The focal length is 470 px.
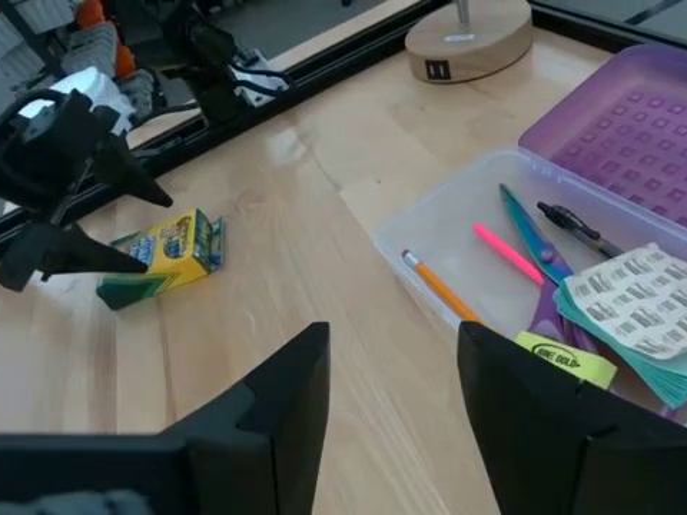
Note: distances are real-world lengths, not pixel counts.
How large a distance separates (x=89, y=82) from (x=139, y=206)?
1630 millimetres

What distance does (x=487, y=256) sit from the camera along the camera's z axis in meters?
0.33

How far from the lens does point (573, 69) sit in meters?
0.45

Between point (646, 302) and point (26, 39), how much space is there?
2627 mm

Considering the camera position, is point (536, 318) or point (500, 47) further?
point (500, 47)

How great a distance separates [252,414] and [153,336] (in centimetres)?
35.8

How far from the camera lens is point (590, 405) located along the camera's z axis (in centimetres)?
6.5

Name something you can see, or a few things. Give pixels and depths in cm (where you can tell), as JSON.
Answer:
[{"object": "yellow block", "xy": [561, 358]}, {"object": "pink pencil", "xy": [504, 246], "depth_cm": 31.8}, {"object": "black pen", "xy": [576, 226], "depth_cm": 30.8}, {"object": "orange pencil", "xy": [440, 286], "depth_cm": 31.7}, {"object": "teal-edged packet", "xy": [654, 306], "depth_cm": 23.4}]

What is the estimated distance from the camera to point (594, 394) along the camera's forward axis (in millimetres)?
69

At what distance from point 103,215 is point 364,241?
35.4 cm

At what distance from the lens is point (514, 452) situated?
77 mm

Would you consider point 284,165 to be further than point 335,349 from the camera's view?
Yes

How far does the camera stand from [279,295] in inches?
14.60

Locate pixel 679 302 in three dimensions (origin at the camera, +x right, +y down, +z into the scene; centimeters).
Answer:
(17.3, 2.3, 23.5)

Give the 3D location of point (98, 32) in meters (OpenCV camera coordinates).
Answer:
(-1.316, -1.209, 2.485)

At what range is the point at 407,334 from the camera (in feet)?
1.01

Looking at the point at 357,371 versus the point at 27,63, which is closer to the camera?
the point at 357,371

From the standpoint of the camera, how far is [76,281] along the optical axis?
0.48 metres
